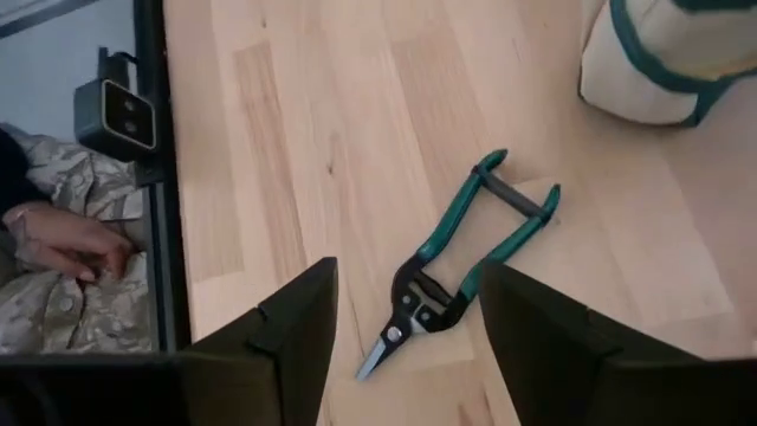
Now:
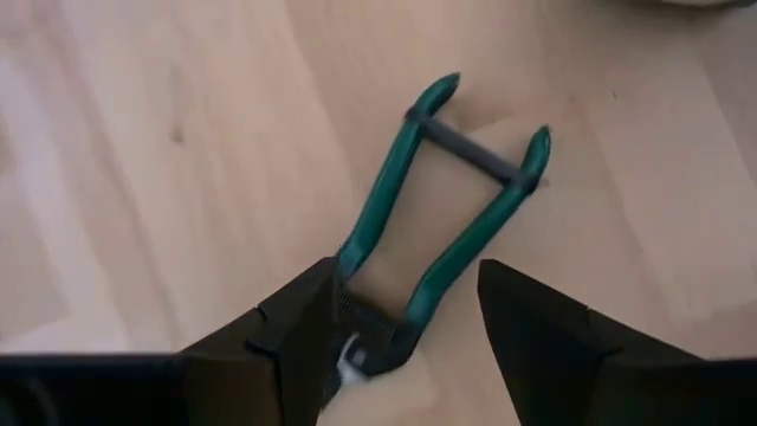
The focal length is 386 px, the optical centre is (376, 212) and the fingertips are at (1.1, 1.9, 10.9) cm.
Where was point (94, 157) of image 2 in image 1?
[278, 178]
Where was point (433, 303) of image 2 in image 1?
[475, 288]
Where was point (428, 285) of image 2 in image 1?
[473, 276]
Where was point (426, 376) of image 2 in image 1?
[467, 338]
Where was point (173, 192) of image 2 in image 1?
[322, 203]
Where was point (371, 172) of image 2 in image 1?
[446, 203]
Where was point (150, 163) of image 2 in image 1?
[311, 185]
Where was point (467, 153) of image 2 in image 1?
[507, 196]
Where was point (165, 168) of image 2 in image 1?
[319, 188]
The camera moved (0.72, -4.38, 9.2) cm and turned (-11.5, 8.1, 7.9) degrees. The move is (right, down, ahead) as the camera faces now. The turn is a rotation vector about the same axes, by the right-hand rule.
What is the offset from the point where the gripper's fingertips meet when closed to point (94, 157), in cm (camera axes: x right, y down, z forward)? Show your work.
Same point in image 1: (278, 178)
Lens distortion: small
With the camera's turn undone = (278, 178) rotated by (11.5, -8.1, -7.9) degrees = (203, 113)
Disparity in x = 203 - 94 = 109 px
Pixels from centre = 203 - 376 = -173 px
Depth = (focal length × move right - pixels from centre × move ahead) / disparity = (386 × 0.72 - (-173) × 9.2) / 109 = (277.92 - (-1591.6)) / 109 = 1869.52 / 109 = 17.2 cm
Right of the camera ≈ -12.8 cm
Down from the camera ≈ -2.5 cm
From the fingertips = (right, down, depth) - fingertips = (-12.8, -2.5, 17.2) - (1.1, 1.9, 10.9) = (-13.9, -4.4, 6.3) cm
Is that point where the fingertips would close? no
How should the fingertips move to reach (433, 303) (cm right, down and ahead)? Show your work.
Same point in image 1: (475, 288)
Lens distortion: small
With the camera's turn undone = (475, 288) rotated by (11.5, -8.1, -7.9) degrees = (421, 199)
Disparity in y = 199 - 303 = -104 px
Pixels from centre = 199 - 212 = -13 px
Depth = (focal length × move down - pixels from centre × move ahead) / disparity = (386 × (-4.38) - (-13) × 9.2) / (-104) = (-1690.68 - (-119.6)) / (-104) = -1571.08 / (-104) = 15.1 cm
Right of the camera = (x - centre x) × depth / focal length = (433 - 376) × 15.1 / 386 = 2.2 cm
Down from the camera = (y - centre y) × depth / focal length = (303 - 212) × 15.1 / 386 = 3.6 cm
From the fingertips = (right, down, depth) - fingertips = (2.2, 3.6, 15.1) - (1.1, 1.9, 10.9) = (1.1, 1.7, 4.2) cm
Is that point where the fingertips would close? no
